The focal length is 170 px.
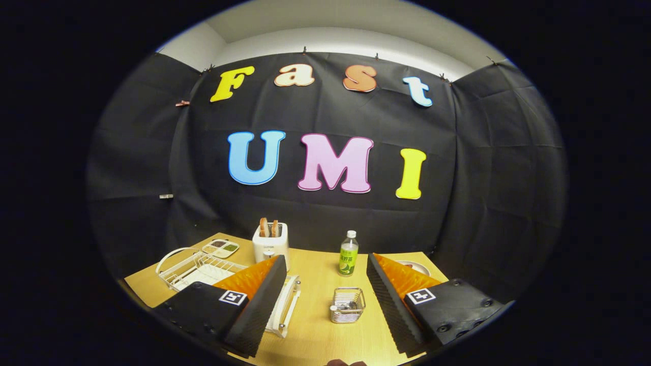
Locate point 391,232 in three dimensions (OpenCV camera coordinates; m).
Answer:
(0.335, 0.262, 0.835)

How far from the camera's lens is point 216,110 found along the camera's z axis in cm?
71.6

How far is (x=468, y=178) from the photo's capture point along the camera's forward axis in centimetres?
73.1

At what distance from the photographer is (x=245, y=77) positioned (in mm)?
699

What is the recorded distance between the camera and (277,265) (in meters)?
0.12

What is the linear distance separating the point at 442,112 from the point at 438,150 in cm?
31.9

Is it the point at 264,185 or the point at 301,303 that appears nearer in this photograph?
the point at 301,303

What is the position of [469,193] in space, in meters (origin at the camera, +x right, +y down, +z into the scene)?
(0.812, 0.027, 0.720)

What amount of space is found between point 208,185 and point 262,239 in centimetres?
58.0

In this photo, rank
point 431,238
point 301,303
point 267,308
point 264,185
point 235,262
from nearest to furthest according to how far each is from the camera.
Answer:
1. point 267,308
2. point 301,303
3. point 235,262
4. point 264,185
5. point 431,238

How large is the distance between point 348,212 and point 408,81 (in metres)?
1.00

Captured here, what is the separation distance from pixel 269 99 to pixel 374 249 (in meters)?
1.10

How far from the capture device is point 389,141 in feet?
2.57

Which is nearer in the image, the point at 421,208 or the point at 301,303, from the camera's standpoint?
the point at 301,303

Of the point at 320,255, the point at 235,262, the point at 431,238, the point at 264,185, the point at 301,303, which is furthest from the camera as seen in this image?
the point at 431,238

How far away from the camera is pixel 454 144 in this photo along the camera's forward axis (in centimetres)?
79.9

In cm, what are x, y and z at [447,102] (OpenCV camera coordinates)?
(80.0, -68.3, 75.6)

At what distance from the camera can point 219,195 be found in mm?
780

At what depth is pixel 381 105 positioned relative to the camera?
759 millimetres

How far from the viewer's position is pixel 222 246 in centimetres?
61.4

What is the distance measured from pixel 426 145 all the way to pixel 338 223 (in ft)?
2.28

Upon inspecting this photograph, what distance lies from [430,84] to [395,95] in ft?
1.21
